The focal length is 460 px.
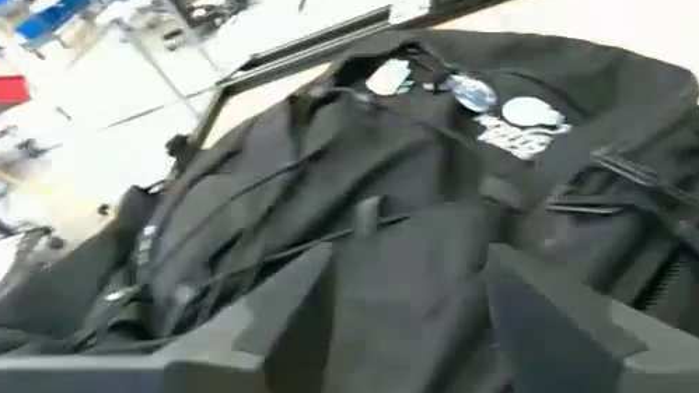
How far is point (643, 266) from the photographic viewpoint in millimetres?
216

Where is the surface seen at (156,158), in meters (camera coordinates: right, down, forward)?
(-1.281, -0.254, 3.061)

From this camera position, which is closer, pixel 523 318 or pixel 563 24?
pixel 523 318

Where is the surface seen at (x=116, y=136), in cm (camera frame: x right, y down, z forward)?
(-184.6, -48.2, 366.3)

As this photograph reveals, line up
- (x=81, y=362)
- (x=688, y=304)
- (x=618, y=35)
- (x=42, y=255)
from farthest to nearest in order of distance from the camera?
(x=42, y=255) > (x=618, y=35) > (x=688, y=304) > (x=81, y=362)

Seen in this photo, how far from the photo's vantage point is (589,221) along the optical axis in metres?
0.226

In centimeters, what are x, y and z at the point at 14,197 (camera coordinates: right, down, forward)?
(-263.0, 0.8, 365.8)

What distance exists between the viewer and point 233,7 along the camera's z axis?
4.457 metres

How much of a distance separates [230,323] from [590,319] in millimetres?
53

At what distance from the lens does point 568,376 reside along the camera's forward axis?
7.0 centimetres

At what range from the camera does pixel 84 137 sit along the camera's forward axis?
3999 millimetres

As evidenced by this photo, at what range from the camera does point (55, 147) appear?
4160mm

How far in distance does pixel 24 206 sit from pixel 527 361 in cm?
416.2

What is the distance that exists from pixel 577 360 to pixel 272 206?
25.1cm

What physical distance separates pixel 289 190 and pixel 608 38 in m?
0.352

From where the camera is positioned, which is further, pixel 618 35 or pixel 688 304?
pixel 618 35

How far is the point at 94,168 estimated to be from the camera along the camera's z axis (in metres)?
3.402

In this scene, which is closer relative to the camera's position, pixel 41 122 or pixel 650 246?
pixel 650 246

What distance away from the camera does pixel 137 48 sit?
3.129 meters

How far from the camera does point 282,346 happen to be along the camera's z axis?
65 mm

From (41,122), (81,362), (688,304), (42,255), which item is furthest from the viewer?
(41,122)

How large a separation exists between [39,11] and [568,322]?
257.63 inches

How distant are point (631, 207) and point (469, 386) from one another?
120mm
